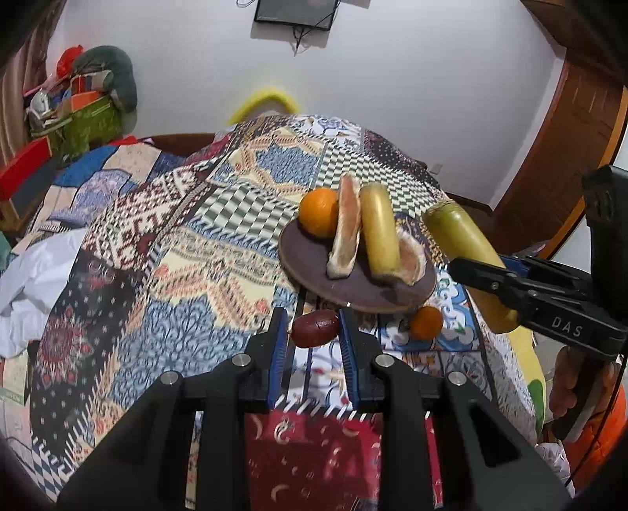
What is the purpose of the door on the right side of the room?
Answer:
It is normally used to enter or leave the room and to close off the doorway.
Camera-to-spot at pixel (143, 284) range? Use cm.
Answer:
The spot at pixel (143, 284) sits about 20.1 cm away.
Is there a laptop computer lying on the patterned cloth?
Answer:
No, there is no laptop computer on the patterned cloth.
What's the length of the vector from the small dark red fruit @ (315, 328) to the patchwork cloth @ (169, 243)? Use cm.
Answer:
roughly 19.9 cm
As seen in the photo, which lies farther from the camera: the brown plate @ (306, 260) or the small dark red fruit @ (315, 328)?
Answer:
The brown plate is further away.
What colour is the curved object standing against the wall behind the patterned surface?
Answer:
The curved object is yellow.
